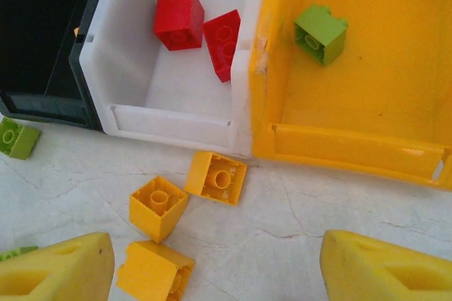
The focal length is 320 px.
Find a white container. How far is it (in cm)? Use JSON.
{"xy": [169, 130], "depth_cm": 23.1}
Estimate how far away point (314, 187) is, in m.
0.226
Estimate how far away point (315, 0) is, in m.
0.259
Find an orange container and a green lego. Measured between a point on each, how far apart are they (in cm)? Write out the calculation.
Orange container: at (345, 146), depth ≈ 18.7 cm
Green lego: at (15, 137), depth ≈ 30.3 cm
Difference in the image plane ≈ 26.4 cm
Depth difference = 30.3 − 18.7 = 11.6 cm
Total distance = √(difference in the image plane² + depth difference²) = √(26.4² + 11.6²) = 28.8 cm
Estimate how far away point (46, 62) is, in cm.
32.7
